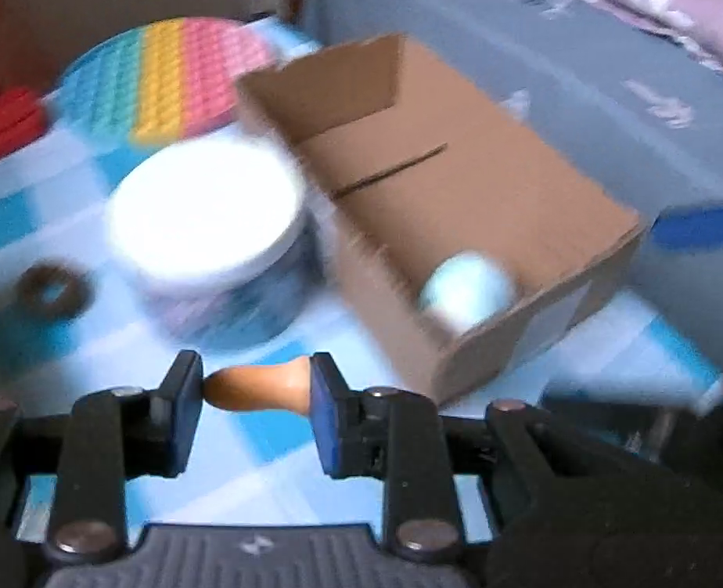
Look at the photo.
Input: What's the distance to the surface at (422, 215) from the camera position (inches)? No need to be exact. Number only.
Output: 15
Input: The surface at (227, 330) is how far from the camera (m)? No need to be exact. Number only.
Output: 0.29
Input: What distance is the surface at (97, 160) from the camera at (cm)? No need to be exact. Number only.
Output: 40
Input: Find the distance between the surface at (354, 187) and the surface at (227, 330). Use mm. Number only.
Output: 137
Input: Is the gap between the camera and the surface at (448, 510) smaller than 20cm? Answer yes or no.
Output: Yes.
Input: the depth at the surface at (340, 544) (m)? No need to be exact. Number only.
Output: 0.06
